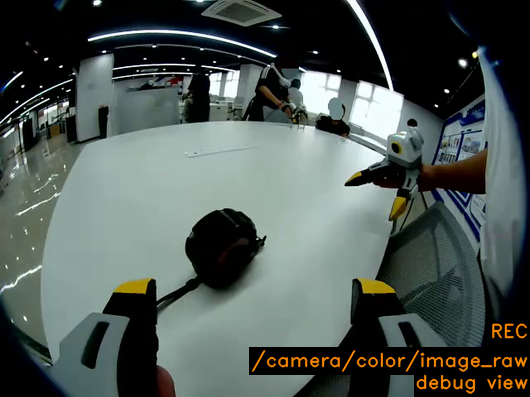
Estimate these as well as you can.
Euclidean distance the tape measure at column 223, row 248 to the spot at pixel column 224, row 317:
3.7 inches.
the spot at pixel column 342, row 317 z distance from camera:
7.4 inches.
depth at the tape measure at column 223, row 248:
6.6 inches.
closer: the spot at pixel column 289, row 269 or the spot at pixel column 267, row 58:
The spot at pixel column 289, row 269.
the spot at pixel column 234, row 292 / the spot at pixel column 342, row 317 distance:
6.1 inches.
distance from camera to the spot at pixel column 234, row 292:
8.0 inches.
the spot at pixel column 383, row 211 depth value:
17.8 inches.
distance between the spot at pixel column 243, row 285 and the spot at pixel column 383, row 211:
18.8 inches.
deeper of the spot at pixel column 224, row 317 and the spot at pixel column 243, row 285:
The spot at pixel column 243, row 285.
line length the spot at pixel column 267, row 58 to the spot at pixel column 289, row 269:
263.2 inches.
